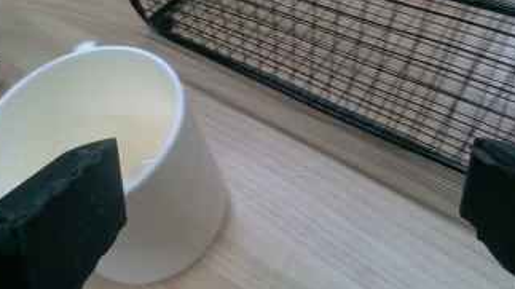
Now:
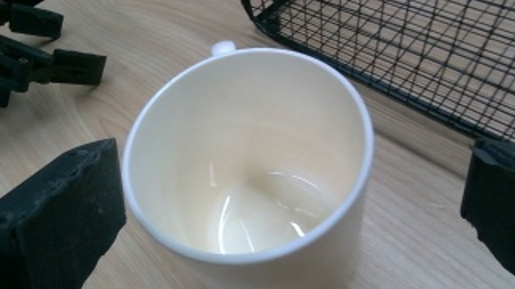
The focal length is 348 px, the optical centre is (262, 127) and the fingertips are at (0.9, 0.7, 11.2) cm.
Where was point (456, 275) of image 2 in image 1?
[305, 229]
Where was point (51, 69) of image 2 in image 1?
out of view
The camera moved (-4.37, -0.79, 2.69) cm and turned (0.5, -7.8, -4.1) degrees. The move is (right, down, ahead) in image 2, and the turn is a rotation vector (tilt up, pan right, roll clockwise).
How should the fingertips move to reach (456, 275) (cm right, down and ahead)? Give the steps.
Match in image 1: (305, 229)
Lens distortion: small
Without the rotation = (305, 229) rotated by (-0.5, 7.8, 4.1) degrees = (347, 240)
Disparity in x = 347 - 456 = -109 px
Pixels from centre = 347 - 262 = 85 px
Depth = (focal length * move right - pixels from centre * move ahead) / disparity = (348 * (-4.37) - 85 * 2.69) / (-109) = (-1520.76 - 228.65) / (-109) = -1749.41 / (-109) = 16.0 cm
Right of the camera = (x - centre x) * depth / focal length = (456 - 262) * 16.0 / 348 = 8.9 cm
Down from the camera = (y - centre y) * depth / focal length = (275 - 127) * 16.0 / 348 = 6.8 cm
From the fingertips = (right, down, depth) - fingertips = (8.9, 6.8, 16.0) - (0.9, 0.7, 11.2) = (8.0, 6.1, 4.8) cm
Would the fingertips close on that exact spot? no
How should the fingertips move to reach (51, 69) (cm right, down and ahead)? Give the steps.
Match in image 1: out of view, so can't triangulate
Estimated depth ~ 23.4 cm
Right of the camera = (x - centre x) * depth / focal length = (51 - 262) * 23.4 / 348 = -14.2 cm
Down from the camera = (y - centre y) * depth / focal length = (69 - 127) * 23.4 / 348 = -3.9 cm
From the fingertips = (right, down, depth) - fingertips = (-14.2, -3.9, 23.4) - (0.9, 0.7, 11.2) = (-15.1, -4.6, 12.2) cm
Would the fingertips close on that exact spot? no
